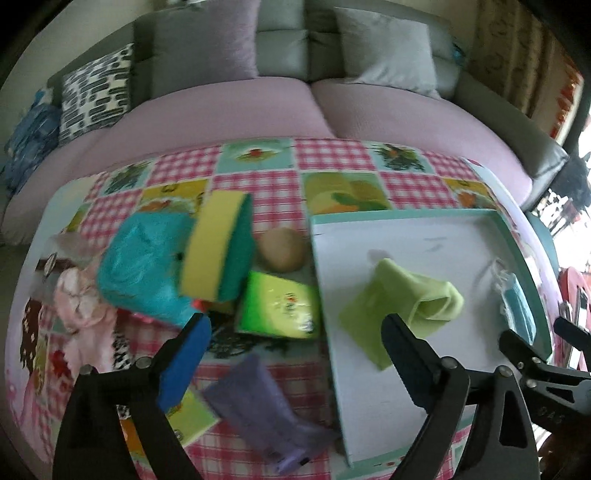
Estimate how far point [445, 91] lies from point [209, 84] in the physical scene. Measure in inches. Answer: About 40.1 in
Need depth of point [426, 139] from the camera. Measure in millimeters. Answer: About 406 mm
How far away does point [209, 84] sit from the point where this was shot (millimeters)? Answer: About 576 mm
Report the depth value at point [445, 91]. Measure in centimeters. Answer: About 67.2 cm
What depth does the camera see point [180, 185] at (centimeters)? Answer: About 29.4 cm
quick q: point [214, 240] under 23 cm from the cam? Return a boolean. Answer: True
